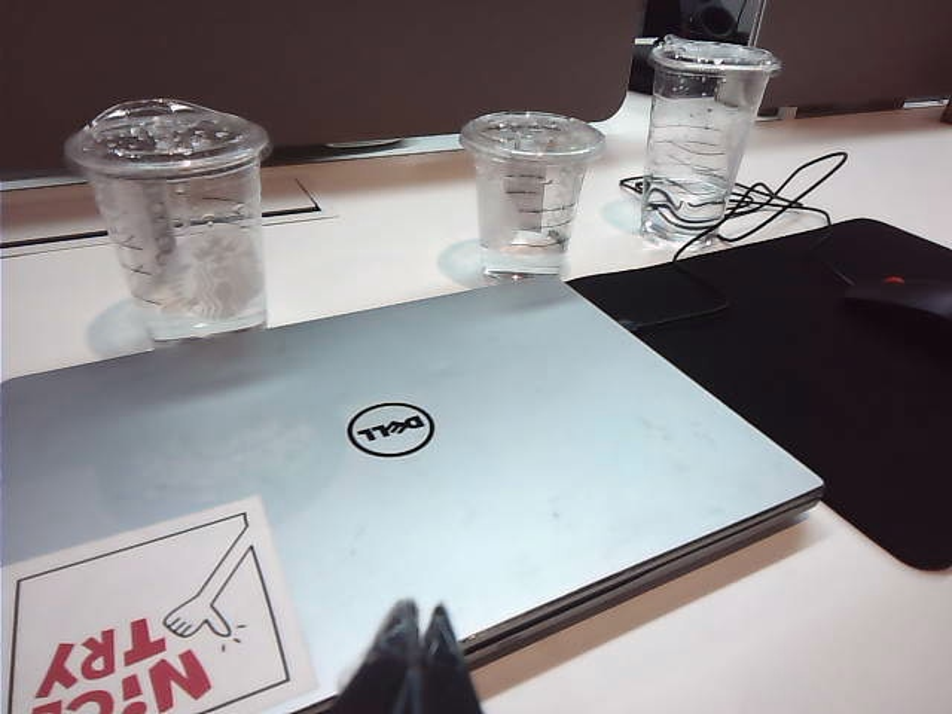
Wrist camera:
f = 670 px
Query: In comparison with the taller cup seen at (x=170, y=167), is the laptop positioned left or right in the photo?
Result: right
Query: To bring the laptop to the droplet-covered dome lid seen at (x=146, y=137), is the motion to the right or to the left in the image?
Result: left
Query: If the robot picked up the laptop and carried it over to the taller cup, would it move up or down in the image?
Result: up
